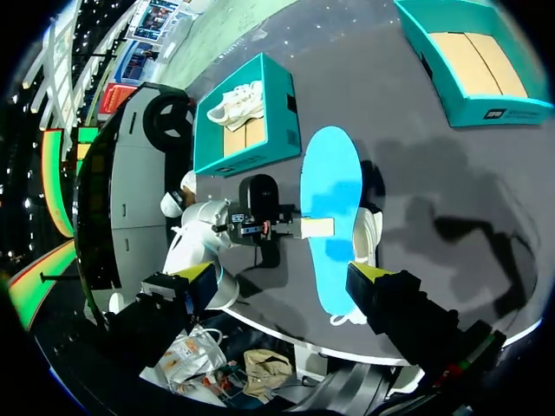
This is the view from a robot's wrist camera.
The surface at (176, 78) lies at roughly 131.7 inches from the camera.
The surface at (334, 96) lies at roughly 16.6 inches from the camera.
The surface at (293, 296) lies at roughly 20.5 inches from the camera.
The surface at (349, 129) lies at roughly 15.9 inches from the camera.
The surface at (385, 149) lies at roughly 13.9 inches from the camera.
